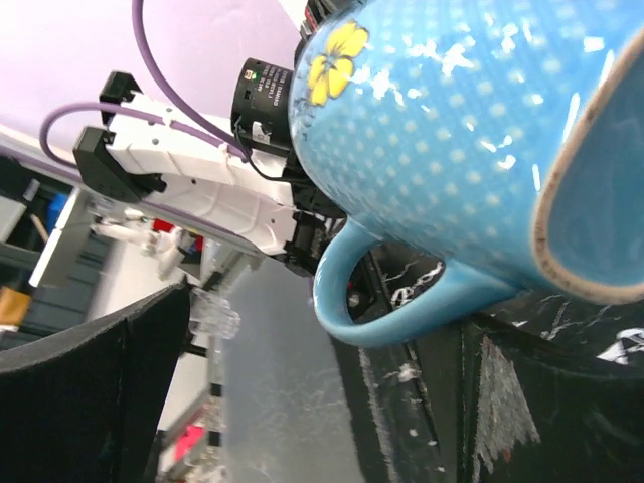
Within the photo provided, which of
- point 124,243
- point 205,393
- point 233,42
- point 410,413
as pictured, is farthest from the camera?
point 124,243

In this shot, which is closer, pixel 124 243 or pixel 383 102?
pixel 383 102

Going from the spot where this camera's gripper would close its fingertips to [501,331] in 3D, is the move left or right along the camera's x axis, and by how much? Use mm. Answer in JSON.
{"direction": "right", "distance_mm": 51}

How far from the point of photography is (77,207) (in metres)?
0.962

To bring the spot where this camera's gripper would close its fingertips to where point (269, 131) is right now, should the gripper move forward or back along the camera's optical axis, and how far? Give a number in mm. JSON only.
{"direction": "forward", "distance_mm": 126}

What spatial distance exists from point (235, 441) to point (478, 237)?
0.811 metres

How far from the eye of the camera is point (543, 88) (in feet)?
0.215

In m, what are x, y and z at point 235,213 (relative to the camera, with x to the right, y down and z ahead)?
(-0.113, -0.041, 0.518)

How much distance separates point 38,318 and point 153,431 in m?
2.825

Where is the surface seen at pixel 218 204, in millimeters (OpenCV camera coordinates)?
(-131, -51, 500)

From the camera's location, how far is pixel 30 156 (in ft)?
2.372

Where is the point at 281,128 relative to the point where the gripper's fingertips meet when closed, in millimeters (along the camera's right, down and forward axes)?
(-20, -97, 122)

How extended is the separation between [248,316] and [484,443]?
87.4cm

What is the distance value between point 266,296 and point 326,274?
0.754 metres

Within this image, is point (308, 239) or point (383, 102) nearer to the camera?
point (383, 102)

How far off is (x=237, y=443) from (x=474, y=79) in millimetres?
818

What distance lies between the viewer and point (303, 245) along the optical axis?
1.872ft

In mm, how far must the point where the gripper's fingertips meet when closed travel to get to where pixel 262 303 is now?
760

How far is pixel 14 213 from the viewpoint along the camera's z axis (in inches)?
108.19

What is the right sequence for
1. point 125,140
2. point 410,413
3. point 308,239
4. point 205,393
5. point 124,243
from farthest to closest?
point 124,243
point 205,393
point 308,239
point 410,413
point 125,140

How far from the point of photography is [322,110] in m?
0.115

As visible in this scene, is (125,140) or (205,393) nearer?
(125,140)

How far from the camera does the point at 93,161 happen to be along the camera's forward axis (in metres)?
0.369

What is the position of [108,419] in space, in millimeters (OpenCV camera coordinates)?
(-48, 39, 87)

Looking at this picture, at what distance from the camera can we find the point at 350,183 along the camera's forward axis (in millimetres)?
113

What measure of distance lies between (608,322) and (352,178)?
33.8cm

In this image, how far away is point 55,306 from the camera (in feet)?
7.946
